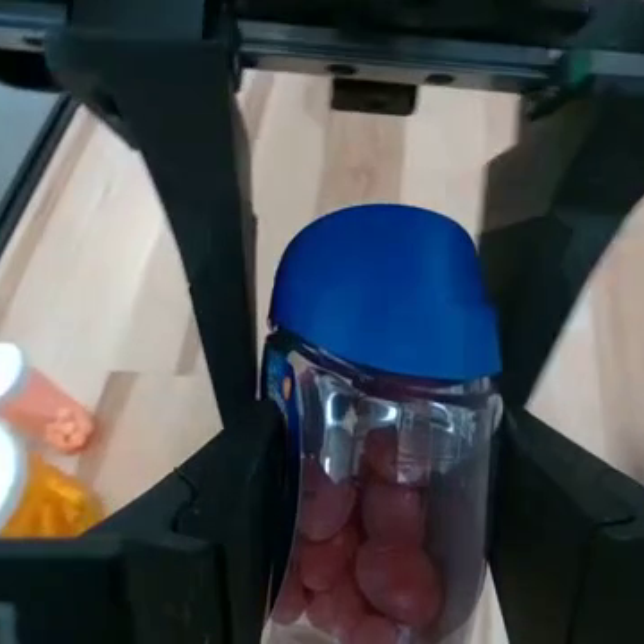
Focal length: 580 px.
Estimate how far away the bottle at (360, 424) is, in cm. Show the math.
True span ≈ 3.2 cm
Edge pixels: (287, 424), (494, 424)
Span in the image = 494 − 287 = 207 px
Depth = focal length × true span ÷ span in the image = 580 × 3.2 ÷ 207 = 9.0 cm
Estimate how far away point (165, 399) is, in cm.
27.0
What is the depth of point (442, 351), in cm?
8.6
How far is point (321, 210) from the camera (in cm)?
31.5
